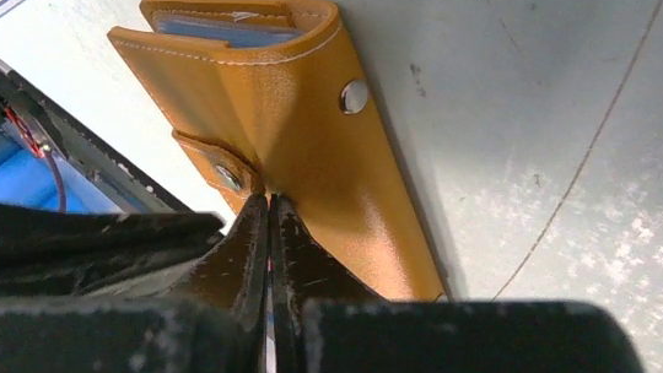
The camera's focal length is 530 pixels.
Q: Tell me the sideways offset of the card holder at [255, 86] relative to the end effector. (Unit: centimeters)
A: left: 0.3
